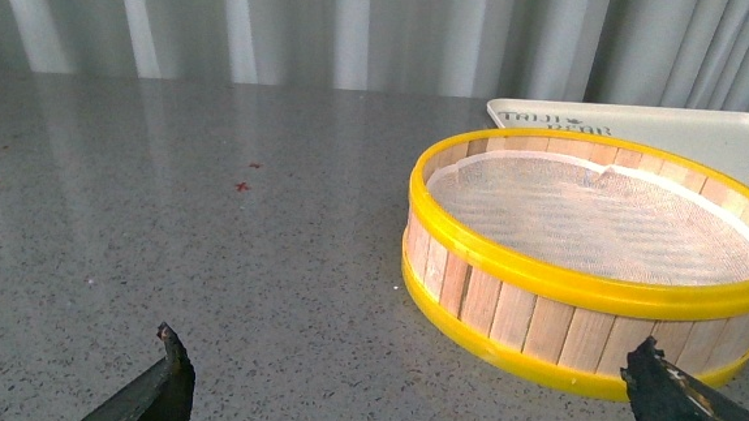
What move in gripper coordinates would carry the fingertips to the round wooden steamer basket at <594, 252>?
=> 5.5 inches right, 3.6 inches down and 8.2 inches forward
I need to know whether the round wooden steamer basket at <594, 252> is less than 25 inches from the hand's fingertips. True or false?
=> true
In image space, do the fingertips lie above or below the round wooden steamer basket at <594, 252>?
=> below
